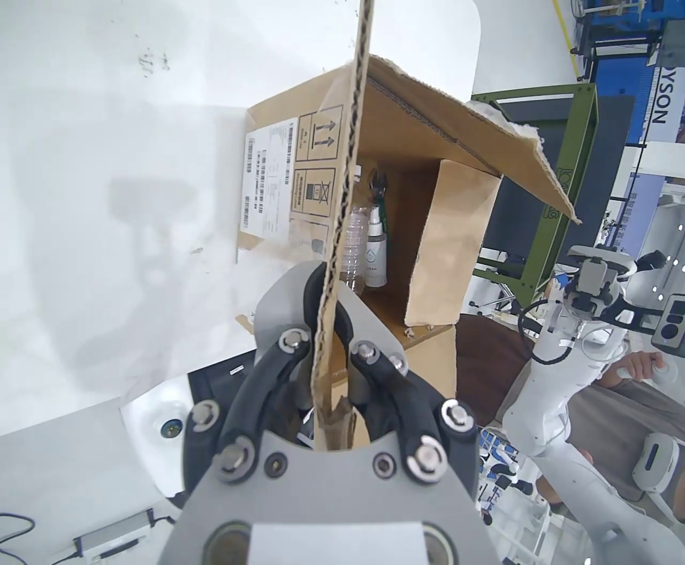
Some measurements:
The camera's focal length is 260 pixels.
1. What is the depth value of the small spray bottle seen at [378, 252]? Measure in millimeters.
380
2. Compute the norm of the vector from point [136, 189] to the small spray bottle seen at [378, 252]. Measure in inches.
11.5
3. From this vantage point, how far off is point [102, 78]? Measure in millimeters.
179
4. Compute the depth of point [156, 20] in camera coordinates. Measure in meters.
0.186
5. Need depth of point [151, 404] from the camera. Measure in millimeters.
548
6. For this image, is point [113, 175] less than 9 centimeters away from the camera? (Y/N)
N.
